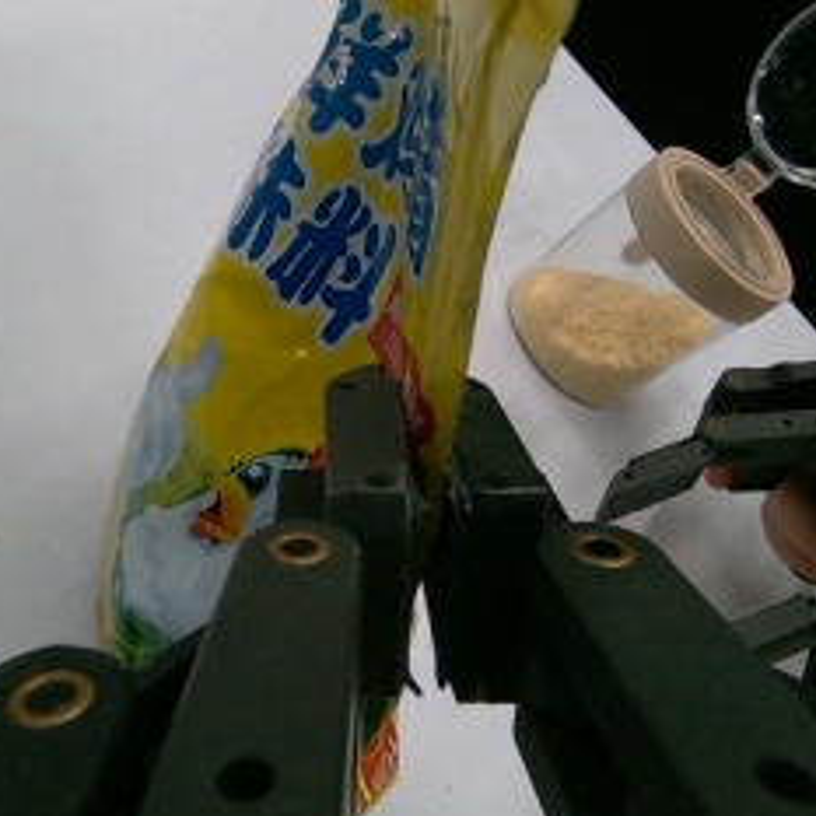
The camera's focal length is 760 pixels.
**Question:** What would you say the width of the jar at x=667, y=271 is in millimetres?
**Answer:** Roughly 72 mm.

**Question:** Along its longest axis, how long is the jar at x=667, y=271 in millimetres?
**Answer:** Roughly 117 mm.

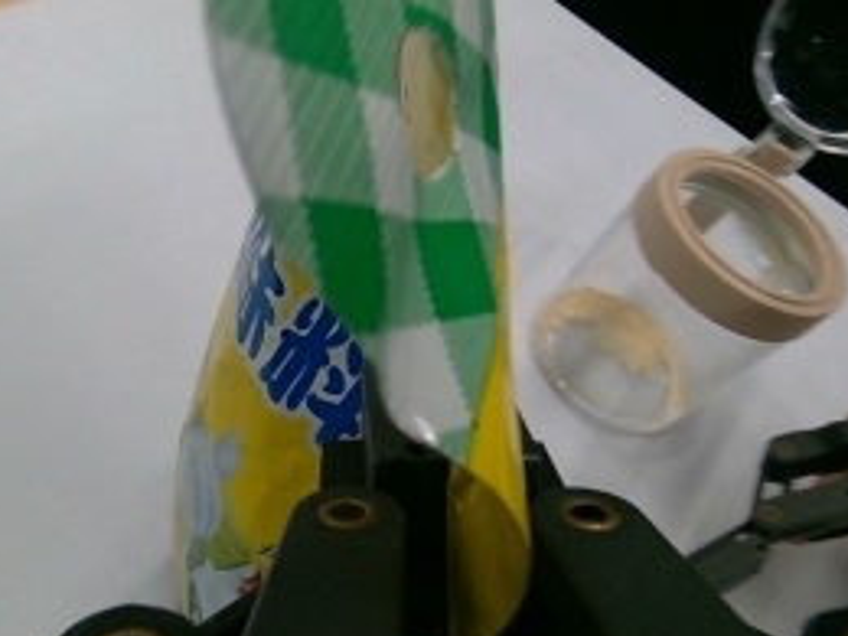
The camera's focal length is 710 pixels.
**Question:** What would you say the width of the cup at x=709, y=278 is in millimetres?
**Answer:** Roughly 71 mm.

**Question:** Along its longest axis, how long is the cup at x=709, y=278 in millimetres?
**Answer:** Roughly 115 mm.

